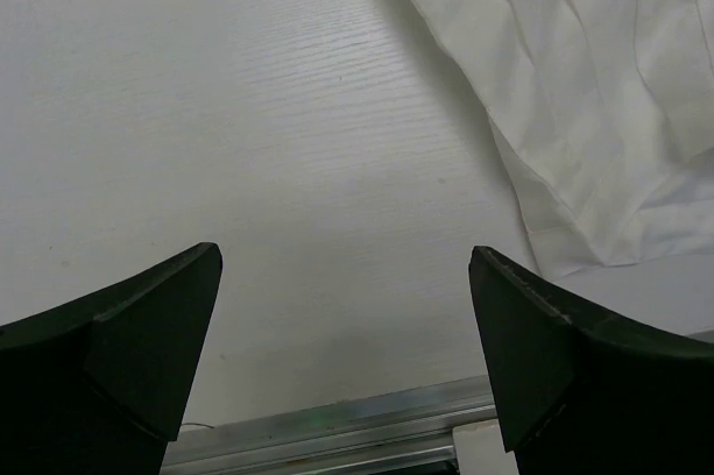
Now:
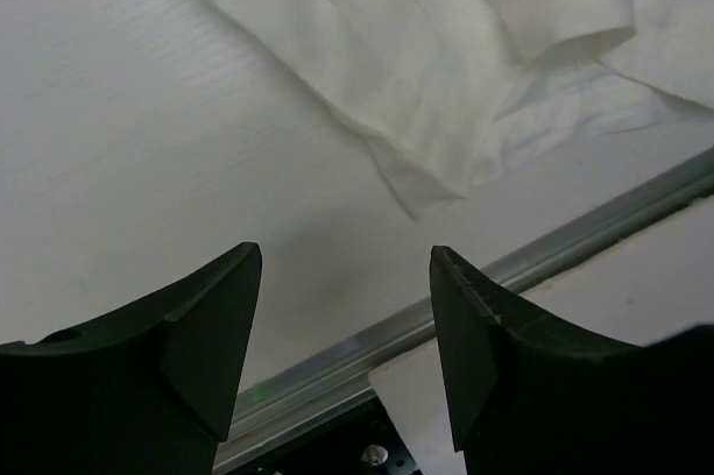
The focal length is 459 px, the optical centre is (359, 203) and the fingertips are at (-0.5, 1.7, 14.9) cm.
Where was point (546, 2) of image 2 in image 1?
out of view
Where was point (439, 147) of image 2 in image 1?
[590, 212]
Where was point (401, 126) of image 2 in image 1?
[561, 181]
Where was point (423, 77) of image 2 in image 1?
[586, 149]
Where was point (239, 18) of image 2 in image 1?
[454, 52]
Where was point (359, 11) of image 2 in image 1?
[546, 78]
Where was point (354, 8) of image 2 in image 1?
[547, 73]
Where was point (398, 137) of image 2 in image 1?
[558, 189]
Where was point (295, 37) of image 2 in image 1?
[494, 80]
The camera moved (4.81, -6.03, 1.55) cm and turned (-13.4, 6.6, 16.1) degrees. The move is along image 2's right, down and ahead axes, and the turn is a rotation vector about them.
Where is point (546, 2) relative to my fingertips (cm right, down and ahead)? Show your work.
In image 1: out of view, so can't triangulate
Estimated depth ~ 22.5 cm
Right of the camera ~ 9.3 cm
Down from the camera ~ -10.0 cm
From the fingertips = (right, down, depth) - fingertips = (9.3, -10.0, 22.5) - (-0.5, 1.7, 14.9) = (9.8, -11.7, 7.6) cm
Between the fingers? no
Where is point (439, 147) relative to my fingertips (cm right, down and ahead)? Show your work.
In image 1: (590, 212)
Lens distortion: small
Without the rotation = (590, 212) rotated by (13.4, -6.6, -16.1) degrees = (514, 49)
Shift in y = 49 - 147 = -98 px
Pixels from centre = 49 - 203 = -154 px
Depth = (focal length * move down - pixels from centre * move ahead) / shift = (459 * (-6.03) - (-154) * 1.55) / (-98) = (-2767.77 - (-238.7)) / (-98) = -2529.07 / (-98) = 25.8 cm
Right of the camera = (x - centre x) * depth / focal length = (439 - 359) * 25.8 / 459 = 4.5 cm
Down from the camera = (y - centre y) * depth / focal length = (147 - 203) * 25.8 / 459 = -3.1 cm
From the fingertips = (right, down, depth) - fingertips = (4.5, -3.1, 25.8) - (-0.5, 1.7, 14.9) = (5.0, -4.8, 10.9) cm
Between the fingers? no
